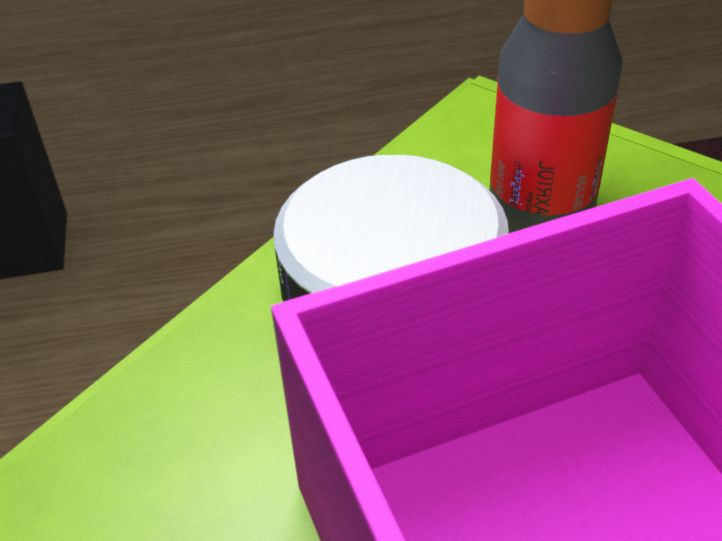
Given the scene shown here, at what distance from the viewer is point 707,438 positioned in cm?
28.2

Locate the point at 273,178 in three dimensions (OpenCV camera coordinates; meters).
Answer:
(-0.215, -0.226, 2.208)

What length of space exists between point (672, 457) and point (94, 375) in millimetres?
1620

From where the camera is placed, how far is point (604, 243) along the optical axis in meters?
0.256

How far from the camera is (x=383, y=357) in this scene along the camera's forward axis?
251mm

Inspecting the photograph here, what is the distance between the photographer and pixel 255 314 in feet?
1.120

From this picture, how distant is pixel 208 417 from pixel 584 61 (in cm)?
17.8

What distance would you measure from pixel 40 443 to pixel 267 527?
0.086 meters

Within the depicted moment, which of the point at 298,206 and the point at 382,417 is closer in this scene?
the point at 382,417

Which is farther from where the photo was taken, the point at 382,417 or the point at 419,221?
the point at 419,221

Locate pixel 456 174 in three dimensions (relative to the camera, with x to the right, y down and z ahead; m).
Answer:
(0.036, -0.036, 0.342)

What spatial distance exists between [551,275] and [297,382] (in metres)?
0.082

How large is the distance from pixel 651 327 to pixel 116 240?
1.887 m

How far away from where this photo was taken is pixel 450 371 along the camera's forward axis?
26.8cm

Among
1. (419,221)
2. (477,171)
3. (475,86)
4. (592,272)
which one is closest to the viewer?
(592,272)

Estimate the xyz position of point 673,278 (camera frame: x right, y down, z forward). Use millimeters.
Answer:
(95, 2, 274)

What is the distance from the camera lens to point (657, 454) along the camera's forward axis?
0.286 m

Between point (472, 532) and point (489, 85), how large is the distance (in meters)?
0.249

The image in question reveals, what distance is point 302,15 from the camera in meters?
2.794

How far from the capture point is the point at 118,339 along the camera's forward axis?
184.0cm

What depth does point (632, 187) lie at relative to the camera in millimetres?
387

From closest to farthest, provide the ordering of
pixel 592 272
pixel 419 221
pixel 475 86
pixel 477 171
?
pixel 592 272 → pixel 419 221 → pixel 477 171 → pixel 475 86

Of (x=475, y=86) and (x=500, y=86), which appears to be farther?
(x=475, y=86)
